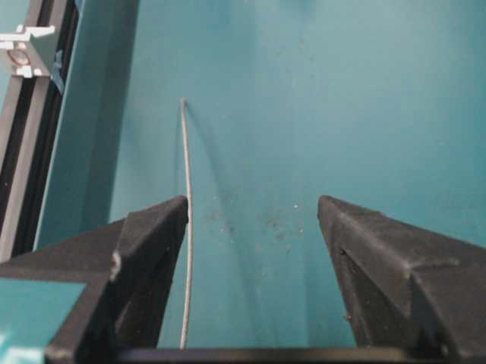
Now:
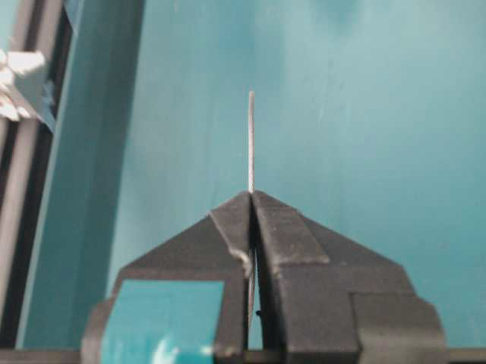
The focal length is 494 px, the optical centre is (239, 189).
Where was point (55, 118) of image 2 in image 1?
[63, 82]
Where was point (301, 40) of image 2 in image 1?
[273, 23]
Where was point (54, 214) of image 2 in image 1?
[62, 166]
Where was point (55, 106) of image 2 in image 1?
[64, 72]
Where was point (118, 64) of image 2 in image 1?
[117, 43]
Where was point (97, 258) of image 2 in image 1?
[99, 201]
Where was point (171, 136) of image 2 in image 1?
[162, 102]
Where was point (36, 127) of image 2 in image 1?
[49, 85]
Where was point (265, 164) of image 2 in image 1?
[243, 124]
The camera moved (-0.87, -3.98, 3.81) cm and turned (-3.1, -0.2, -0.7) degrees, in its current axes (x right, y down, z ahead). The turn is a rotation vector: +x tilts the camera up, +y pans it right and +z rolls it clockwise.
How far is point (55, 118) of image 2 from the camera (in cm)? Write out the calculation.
Match in image 1: (63, 82)
Lens distortion: small
With the camera's turn undone = (63, 82) rotated by (3.1, 0.2, 0.7) degrees = (64, 52)
Disparity in y = 52 - 118 = -66 px
Pixels from centre = 52 - 189 = -137 px
Depth = (focal length × move down - pixels from centre × move ahead) / disparity = (494 × (-3.98) - (-137) × 3.81) / (-66) = (-1966.12 - (-521.97)) / (-66) = -1444.15 / (-66) = 21.9 cm
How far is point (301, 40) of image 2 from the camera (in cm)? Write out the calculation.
Match in image 1: (273, 23)
Lens distortion: small
With the camera's turn undone = (273, 23) rotated by (3.1, 0.2, 0.7) degrees = (278, -7)
Disparity in y = -7 - 40 = -47 px
Pixels from centre = -7 - 189 = -196 px
Depth = (focal length × move down - pixels from centre × move ahead) / disparity = (494 × (-3.98) - (-196) × 3.81) / (-47) = (-1966.12 - (-746.76)) / (-47) = -1219.36 / (-47) = 25.9 cm
